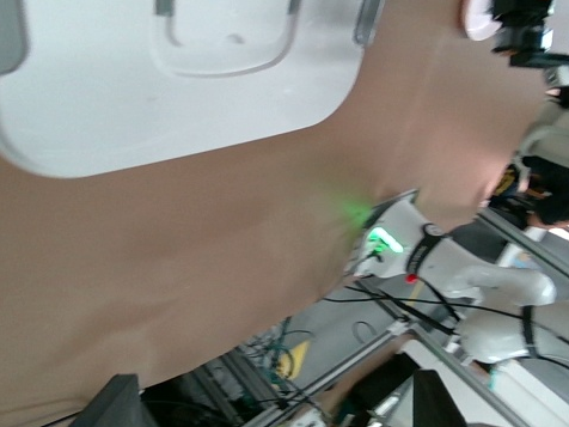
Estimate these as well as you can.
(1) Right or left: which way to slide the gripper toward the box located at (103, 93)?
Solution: left
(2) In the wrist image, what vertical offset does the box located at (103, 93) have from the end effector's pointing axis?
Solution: 12.3 cm up
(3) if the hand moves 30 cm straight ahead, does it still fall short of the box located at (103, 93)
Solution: no
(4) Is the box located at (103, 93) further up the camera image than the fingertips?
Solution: yes
